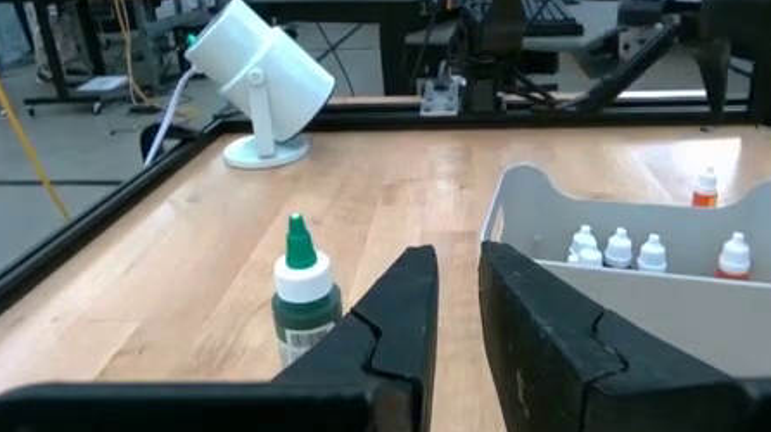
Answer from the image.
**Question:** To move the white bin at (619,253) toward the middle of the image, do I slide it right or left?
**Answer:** Left.

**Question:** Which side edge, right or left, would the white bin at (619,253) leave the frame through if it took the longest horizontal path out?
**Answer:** Left.

